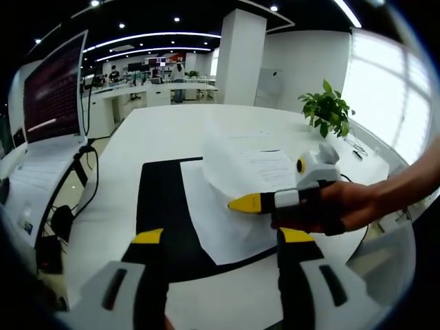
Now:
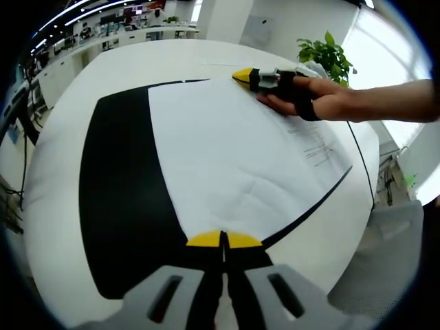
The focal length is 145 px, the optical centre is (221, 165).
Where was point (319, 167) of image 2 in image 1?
hidden
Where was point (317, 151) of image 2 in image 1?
hidden
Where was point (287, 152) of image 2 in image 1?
hidden
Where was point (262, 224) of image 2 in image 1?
[244, 253]
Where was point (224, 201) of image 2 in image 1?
[224, 239]
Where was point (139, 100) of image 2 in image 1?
[174, 174]
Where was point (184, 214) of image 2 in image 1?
[201, 243]
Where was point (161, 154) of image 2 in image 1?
[190, 211]
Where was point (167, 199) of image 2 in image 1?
[192, 235]
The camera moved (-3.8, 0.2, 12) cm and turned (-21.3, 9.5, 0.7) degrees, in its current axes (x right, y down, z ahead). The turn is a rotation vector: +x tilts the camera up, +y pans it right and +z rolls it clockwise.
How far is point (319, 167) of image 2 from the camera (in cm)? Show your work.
Match in image 1: hidden, so can't triangulate
Depth by eye ≈ 19.1 cm
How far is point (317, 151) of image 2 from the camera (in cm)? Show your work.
Match in image 1: hidden, so can't triangulate
Depth by eye ≈ 21.4 cm
